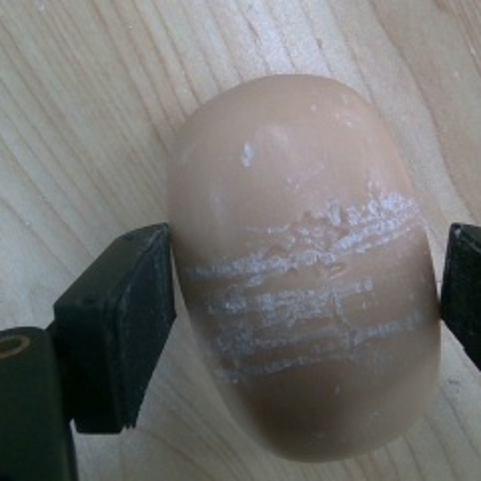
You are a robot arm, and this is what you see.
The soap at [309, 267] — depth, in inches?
Estimated at 3.1 in.
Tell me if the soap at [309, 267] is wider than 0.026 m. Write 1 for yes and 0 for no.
1
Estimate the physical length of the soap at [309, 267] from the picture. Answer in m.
Around 0.075 m long.
